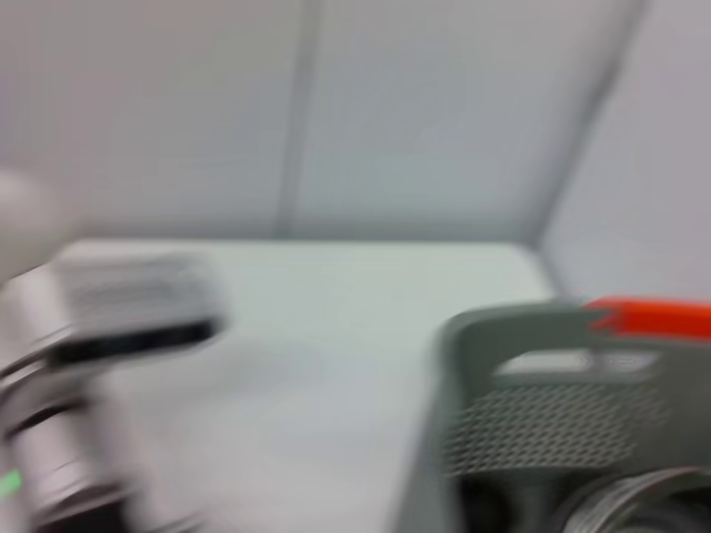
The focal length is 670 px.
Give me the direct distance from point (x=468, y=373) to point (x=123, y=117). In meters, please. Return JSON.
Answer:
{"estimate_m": 0.405}
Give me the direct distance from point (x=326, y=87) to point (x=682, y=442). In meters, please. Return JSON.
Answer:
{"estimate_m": 0.431}
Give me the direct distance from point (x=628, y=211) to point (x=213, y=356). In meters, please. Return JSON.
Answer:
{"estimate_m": 0.420}
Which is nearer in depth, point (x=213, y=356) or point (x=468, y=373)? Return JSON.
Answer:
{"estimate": "point (x=468, y=373)"}
